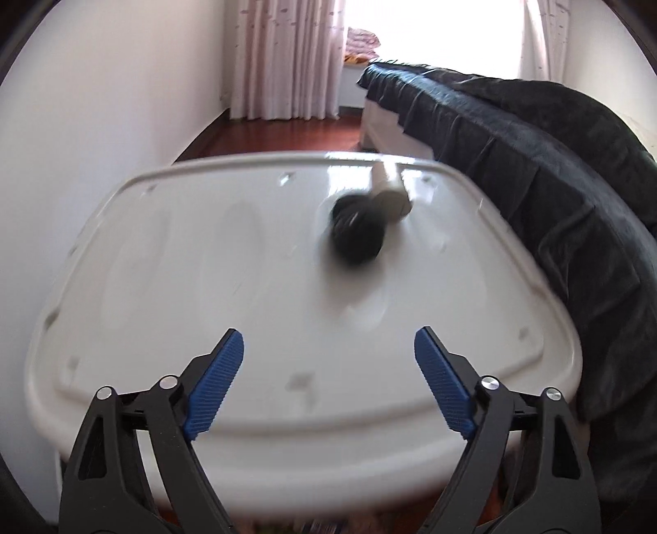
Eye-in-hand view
quick check: the surface at (408,310) or the surface at (210,436) closer to cam?
Options: the surface at (408,310) | the surface at (210,436)
=> the surface at (210,436)
Could you estimate how far the surface at (411,370) is from the camera?
Options: 33.1 centimetres | 9.3 centimetres | 17.5 centimetres | 4.9 centimetres
=> 17.5 centimetres
Report the depth value at the surface at (358,185).
Options: 23.3 centimetres | 34.6 centimetres | 15.7 centimetres
=> 34.6 centimetres
What distance is the surface at (136,297) from the camera at?
Options: 32.6 centimetres | 19.1 centimetres
=> 19.1 centimetres
How much distance separates the camera from the surface at (242,161)?
Options: 61.3 centimetres | 36.0 centimetres
=> 36.0 centimetres
So how far away from us is the surface at (484,351) in this picture?
Options: 18.6 centimetres | 8.8 centimetres
=> 18.6 centimetres
